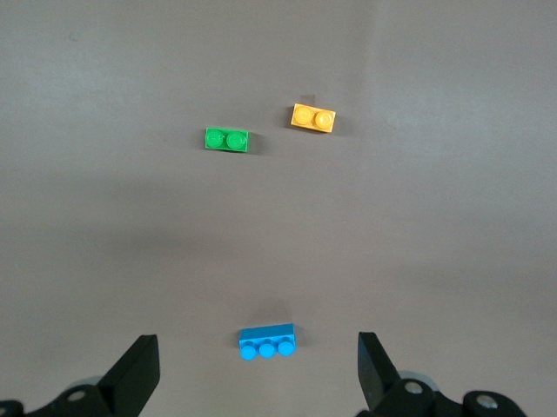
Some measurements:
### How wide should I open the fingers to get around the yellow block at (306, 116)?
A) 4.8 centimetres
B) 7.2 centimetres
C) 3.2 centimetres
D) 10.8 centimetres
C)

